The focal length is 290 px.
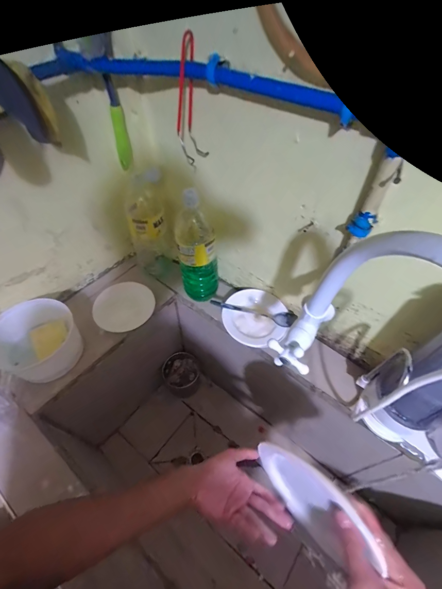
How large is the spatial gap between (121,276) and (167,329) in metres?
0.197

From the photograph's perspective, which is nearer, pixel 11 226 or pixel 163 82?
pixel 163 82

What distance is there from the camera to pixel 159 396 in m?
0.979

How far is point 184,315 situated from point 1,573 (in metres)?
0.558

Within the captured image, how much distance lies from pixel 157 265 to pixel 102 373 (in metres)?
0.316

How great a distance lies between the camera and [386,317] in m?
0.526

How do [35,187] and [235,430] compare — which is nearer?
[35,187]

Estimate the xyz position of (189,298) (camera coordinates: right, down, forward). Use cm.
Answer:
(-8.4, 1.0, 76.1)

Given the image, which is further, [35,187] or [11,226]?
[11,226]

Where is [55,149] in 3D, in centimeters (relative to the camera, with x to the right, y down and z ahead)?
(-29.4, -25.9, 51.4)

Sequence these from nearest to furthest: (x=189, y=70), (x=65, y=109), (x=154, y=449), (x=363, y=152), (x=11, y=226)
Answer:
(x=363, y=152)
(x=189, y=70)
(x=65, y=109)
(x=11, y=226)
(x=154, y=449)

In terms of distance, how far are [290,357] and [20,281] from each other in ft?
2.017

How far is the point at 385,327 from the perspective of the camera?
0.538 metres

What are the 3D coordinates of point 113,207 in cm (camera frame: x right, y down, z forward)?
(-25.8, -20.9, 69.3)

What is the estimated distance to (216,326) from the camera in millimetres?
762

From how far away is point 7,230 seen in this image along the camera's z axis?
639 mm

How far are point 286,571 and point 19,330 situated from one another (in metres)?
0.852

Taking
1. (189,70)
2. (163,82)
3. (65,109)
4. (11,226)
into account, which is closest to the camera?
(189,70)

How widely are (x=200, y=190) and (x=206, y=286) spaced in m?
0.221

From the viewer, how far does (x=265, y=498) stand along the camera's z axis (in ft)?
1.578

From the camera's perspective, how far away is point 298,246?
1.775 feet

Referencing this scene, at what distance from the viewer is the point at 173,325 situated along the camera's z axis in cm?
84.7

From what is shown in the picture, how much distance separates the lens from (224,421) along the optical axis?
966 millimetres
